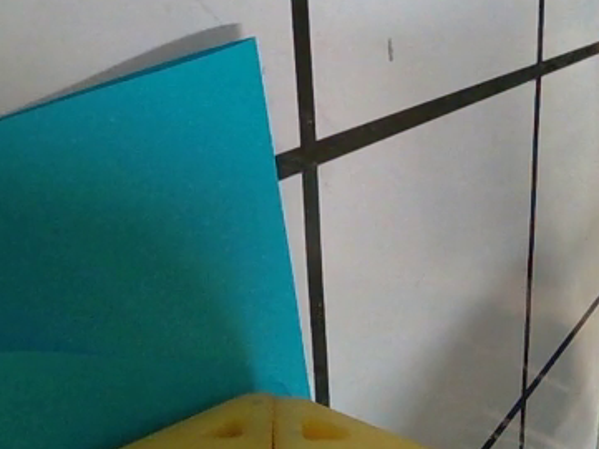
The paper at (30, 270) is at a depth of 0.066 m.
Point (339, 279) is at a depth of 0.114 m.
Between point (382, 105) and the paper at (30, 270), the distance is 0.070 m.
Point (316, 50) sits 0.099 m from the camera.
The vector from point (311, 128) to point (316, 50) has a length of 0.012 m.
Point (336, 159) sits 0.108 m from the camera.
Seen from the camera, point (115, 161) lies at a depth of 0.072 m.
